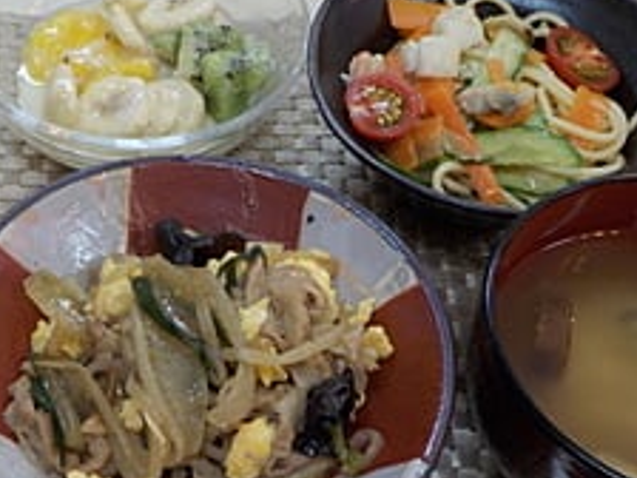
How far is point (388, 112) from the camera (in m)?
0.352
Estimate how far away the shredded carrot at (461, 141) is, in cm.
35.4
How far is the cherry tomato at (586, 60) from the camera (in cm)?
37.6
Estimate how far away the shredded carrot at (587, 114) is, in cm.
36.4
